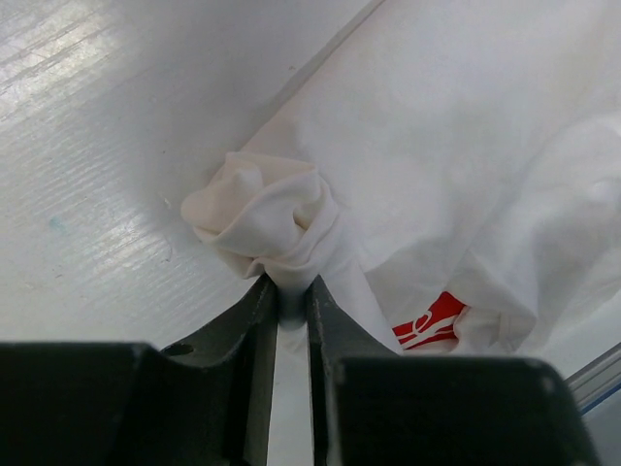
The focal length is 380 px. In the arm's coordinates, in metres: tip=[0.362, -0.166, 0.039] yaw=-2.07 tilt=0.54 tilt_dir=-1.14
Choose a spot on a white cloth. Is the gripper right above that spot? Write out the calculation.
White cloth: at (268, 214)
Going straight down, the gripper lands at: (293, 280)
Error right in the image ≈ -0.007 m
Error up in the image ≈ 0.027 m
Image right, in the arm's axes = (cos(yaw), sin(yaw)) = (cos(-2.07), sin(-2.07)) = (-0.479, -0.878)
Image up, in the arm's axes = (-sin(yaw), cos(yaw)) = (0.878, -0.479)
Move = error right × image right + error up × image up = -0.007 × (-0.479, -0.878) + 0.027 × (0.878, -0.479) = (0.027, -0.007) m
New position = tip + move = (0.362, -0.166) + (0.027, -0.007) = (0.389, -0.173) m
Length of the move = √(0.027² + (-0.007)²) = 0.028 m
Lined up (within 0.02 m)? 0.028 ≥ 0.02, so no
